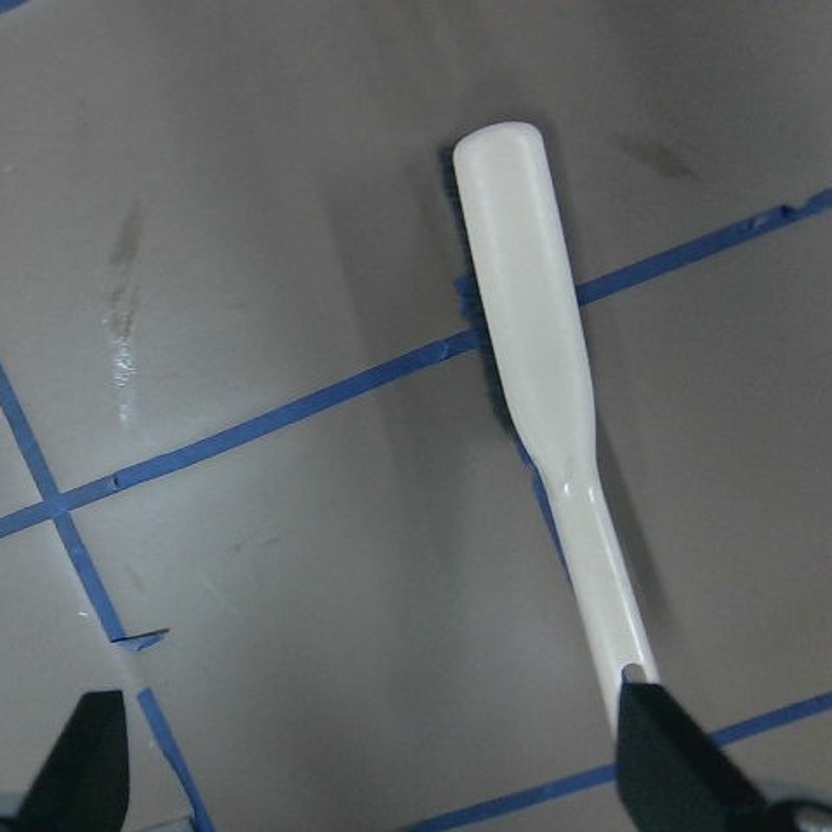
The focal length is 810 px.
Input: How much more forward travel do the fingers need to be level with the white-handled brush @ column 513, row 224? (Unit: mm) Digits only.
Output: 198
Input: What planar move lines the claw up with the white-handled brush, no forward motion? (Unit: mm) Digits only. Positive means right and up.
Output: 75, 119
